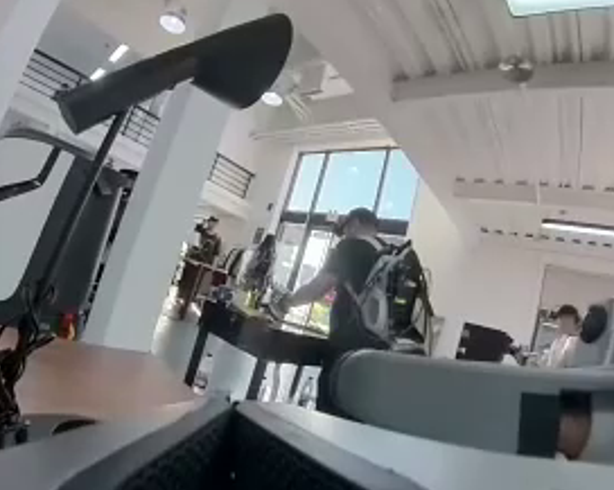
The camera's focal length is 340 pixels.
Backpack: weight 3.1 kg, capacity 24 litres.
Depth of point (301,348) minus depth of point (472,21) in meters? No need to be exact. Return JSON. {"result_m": -0.4}
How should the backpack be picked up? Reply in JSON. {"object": "backpack", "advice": "Lift it by its top handle or straps and support its weight from below."}
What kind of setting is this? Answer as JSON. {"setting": "a bright indoor workspace with a high ceiling"}
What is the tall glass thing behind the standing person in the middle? It is a large window with dark frames.
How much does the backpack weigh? The backpack weighs 3.1 kg.
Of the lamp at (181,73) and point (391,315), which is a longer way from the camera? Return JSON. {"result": "point (391,315)"}
